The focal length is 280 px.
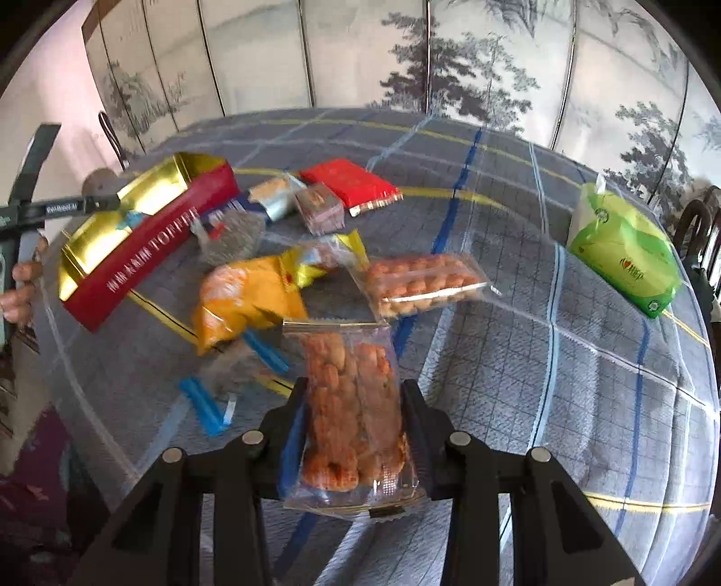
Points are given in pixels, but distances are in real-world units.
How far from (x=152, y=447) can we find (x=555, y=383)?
26.9 cm

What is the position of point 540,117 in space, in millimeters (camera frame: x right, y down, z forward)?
(657, -694, 631)

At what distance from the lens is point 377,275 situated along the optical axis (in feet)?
0.586

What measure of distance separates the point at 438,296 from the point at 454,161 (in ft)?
0.847

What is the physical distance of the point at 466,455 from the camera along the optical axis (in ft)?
0.222

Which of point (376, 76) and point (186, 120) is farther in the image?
point (186, 120)

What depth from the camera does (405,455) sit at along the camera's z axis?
0.096 metres

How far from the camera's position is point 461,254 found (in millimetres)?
211

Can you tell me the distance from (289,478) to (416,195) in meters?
0.267

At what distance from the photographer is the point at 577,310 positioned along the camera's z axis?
0.559 feet

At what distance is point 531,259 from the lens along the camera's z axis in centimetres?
19.8

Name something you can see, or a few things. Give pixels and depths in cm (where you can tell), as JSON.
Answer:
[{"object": "yellow packet", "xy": [244, 298], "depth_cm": 16.4}, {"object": "red packet", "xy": [352, 183], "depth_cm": 26.3}, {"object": "blue-wrapped candy", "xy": [216, 397]}, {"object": "green tissue pack", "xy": [627, 244]}]

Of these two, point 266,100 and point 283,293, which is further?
point 266,100

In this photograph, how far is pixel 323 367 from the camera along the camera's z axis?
0.116 meters

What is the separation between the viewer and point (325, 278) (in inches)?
8.00

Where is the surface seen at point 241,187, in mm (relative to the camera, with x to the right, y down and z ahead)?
(-141, -157, 301)

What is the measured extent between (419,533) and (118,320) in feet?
0.957
